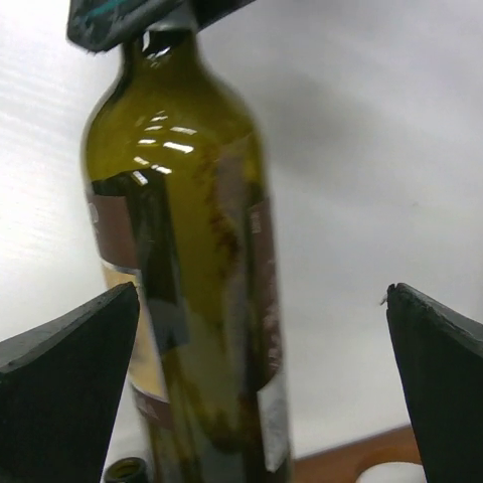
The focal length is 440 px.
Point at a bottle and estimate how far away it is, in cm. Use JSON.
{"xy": [184, 262], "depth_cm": 15.5}
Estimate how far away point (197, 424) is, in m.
0.181
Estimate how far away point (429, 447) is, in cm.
11.2
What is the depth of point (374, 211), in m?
0.327
